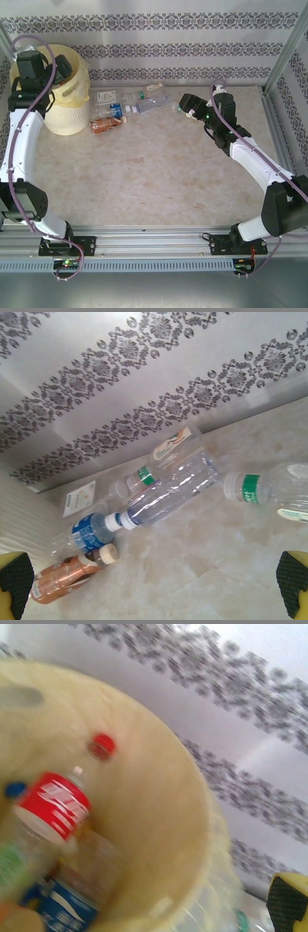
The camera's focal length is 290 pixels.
Which one is more in the foreground, the loose red cap @ [103, 744] or the bin @ [188, 814]? Use a full sentence.
Between the loose red cap @ [103, 744] and the bin @ [188, 814], the lens is nearest to the bin.

How long would a straight line from the bin @ [188, 814] to the red label @ [51, 806] be? Use centimetres. Use a full sentence.
Going straight from the bin @ [188, 814] to the red label @ [51, 806] covers 12.6 cm.

How far apart are the blue label @ [66, 909] and the spot at [17, 707] in real space, point to point? Use centimetres. Use a full sentence.
Between the blue label @ [66, 909] and the spot at [17, 707], the distance is 22.5 cm.

